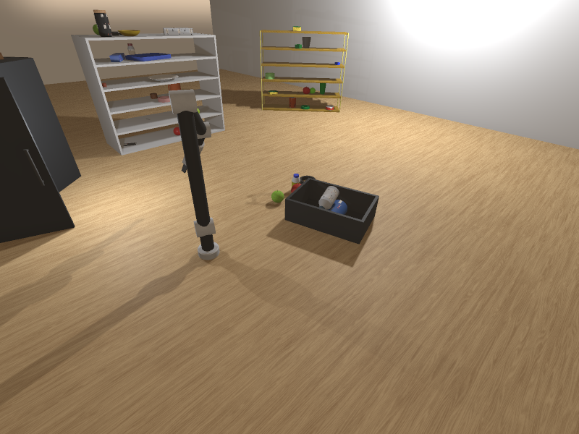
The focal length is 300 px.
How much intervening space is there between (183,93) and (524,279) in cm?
140.8

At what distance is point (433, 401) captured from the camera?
787 millimetres

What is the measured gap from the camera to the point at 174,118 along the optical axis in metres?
2.332

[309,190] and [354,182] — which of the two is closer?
[309,190]

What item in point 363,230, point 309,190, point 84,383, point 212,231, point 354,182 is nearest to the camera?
point 84,383

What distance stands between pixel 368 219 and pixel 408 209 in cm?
34.6

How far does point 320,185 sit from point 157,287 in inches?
35.76

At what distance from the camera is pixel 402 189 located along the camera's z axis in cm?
176.4

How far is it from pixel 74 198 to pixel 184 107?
1119 mm

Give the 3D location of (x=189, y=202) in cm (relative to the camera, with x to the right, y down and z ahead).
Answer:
(-53.0, -7.5, 158.5)

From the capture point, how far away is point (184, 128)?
3.061 ft

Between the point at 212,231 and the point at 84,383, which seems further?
the point at 212,231

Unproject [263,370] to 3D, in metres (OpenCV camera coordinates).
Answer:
(-0.075, 0.437, 0.846)

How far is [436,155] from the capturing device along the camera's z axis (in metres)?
2.216

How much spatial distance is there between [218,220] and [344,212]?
0.610m

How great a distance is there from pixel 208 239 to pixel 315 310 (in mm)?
498

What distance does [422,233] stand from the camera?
140.0cm

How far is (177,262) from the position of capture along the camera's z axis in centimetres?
120.7

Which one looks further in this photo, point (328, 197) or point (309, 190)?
point (309, 190)

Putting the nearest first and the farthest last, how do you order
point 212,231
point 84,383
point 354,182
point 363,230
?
point 84,383 < point 212,231 < point 363,230 < point 354,182

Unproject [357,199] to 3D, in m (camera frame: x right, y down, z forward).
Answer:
(0.345, -0.089, 1.500)

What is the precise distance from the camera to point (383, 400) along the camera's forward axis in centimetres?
78.8

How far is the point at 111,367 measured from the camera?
846 mm
